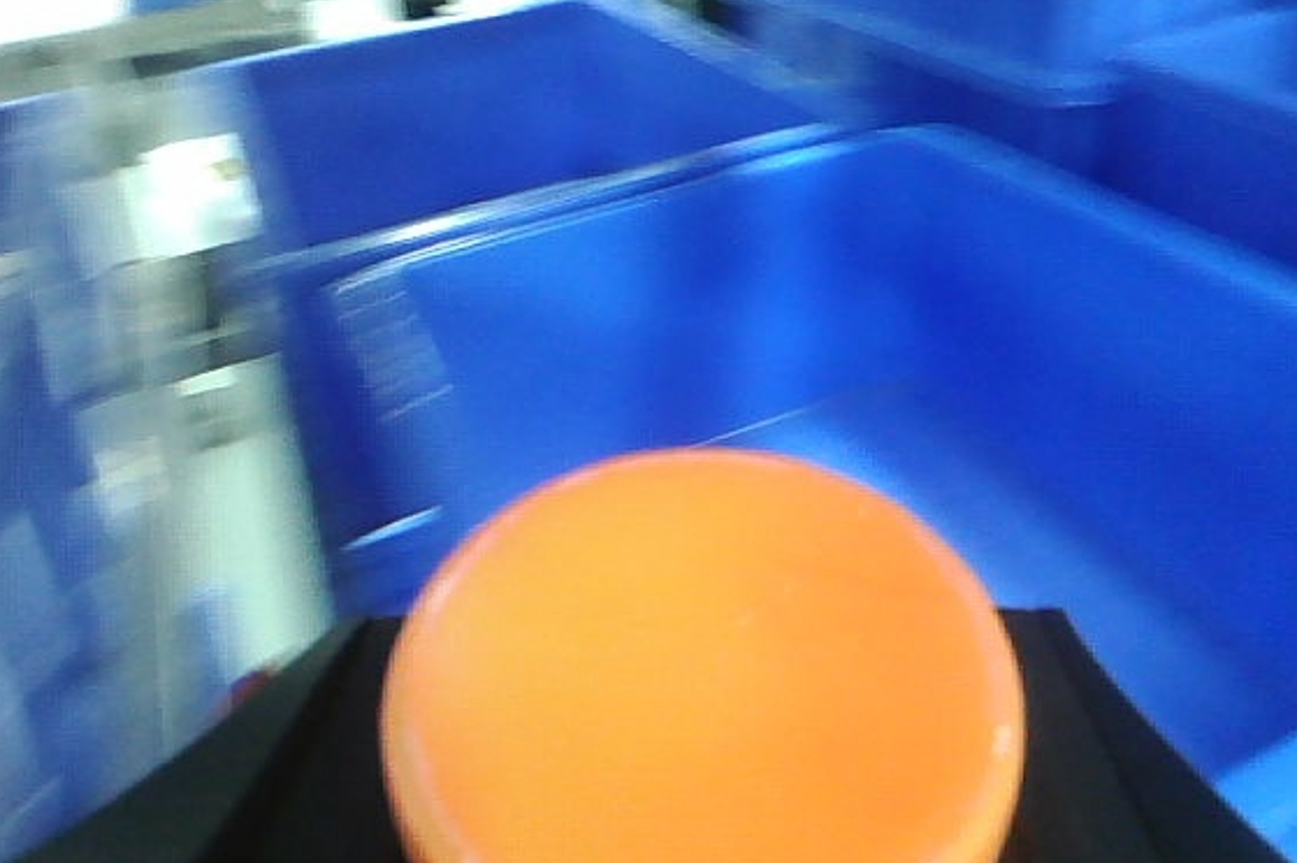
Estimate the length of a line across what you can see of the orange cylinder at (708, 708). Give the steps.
Actual span ≈ 4.7 cm
Edge pixels: (381, 708), (1024, 708)
Span in the image = 1024 - 381 = 643 px
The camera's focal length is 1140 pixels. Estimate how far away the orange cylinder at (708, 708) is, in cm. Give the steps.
Distance from the camera = focal length · actual span / span in the image = 1140 · 4.7 / 643 = 8.3 cm
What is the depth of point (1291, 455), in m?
0.43
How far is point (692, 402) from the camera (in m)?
0.63
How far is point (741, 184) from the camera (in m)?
0.60
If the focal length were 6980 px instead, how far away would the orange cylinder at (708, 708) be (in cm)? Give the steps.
Distance from the camera = focal length · actual span / span in the image = 6980 · 4.7 / 643 = 51.0 cm
